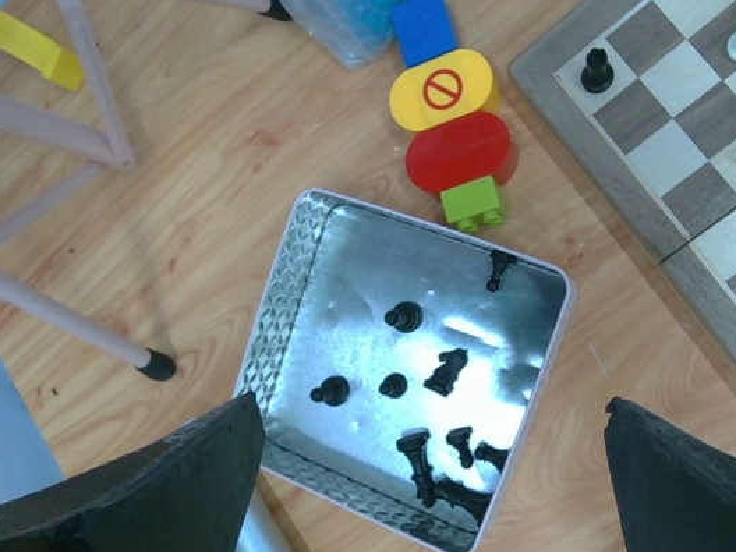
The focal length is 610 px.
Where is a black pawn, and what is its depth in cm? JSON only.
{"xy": [598, 69], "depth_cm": 32.0}
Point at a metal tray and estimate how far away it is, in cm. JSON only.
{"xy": [364, 257], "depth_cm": 39.5}
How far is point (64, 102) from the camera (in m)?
0.462
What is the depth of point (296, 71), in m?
0.410
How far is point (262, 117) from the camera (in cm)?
41.8
